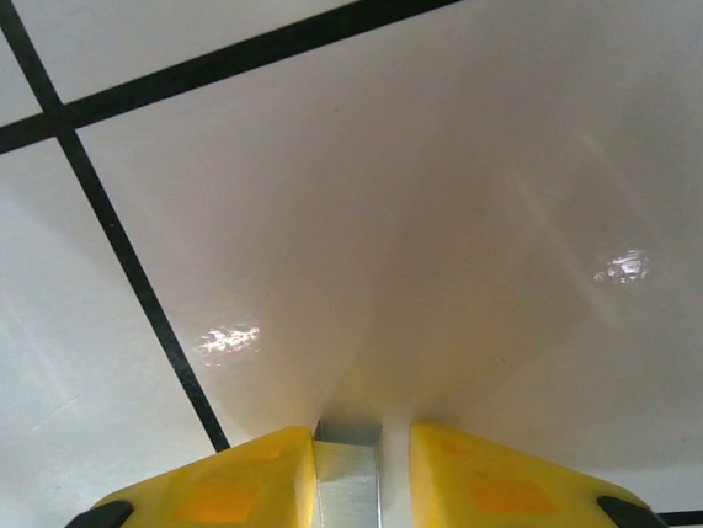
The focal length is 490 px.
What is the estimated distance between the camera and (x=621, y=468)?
89mm

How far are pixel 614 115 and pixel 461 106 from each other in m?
0.020

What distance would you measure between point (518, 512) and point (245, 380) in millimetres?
54

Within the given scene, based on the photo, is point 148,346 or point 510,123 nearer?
point 510,123

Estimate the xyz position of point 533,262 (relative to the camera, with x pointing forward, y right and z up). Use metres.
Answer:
(0.075, 0.028, 0.000)

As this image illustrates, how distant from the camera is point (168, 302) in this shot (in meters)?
0.088

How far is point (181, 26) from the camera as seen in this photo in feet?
0.224

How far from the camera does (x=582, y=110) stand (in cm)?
6.5

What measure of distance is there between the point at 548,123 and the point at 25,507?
0.148 m

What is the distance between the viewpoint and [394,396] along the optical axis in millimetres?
90

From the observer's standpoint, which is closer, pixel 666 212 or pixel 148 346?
pixel 666 212

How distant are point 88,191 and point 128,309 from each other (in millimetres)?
23

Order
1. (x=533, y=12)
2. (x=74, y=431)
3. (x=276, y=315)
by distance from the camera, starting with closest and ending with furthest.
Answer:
(x=533, y=12), (x=276, y=315), (x=74, y=431)

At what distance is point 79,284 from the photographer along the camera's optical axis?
0.294 ft

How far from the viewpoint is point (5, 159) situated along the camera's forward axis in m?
0.081

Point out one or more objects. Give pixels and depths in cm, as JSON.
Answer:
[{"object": "short grey staple strip", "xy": [347, 483], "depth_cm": 9.6}]

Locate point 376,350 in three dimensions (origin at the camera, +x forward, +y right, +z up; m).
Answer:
(0.086, 0.004, -0.015)

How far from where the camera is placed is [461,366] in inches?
3.34
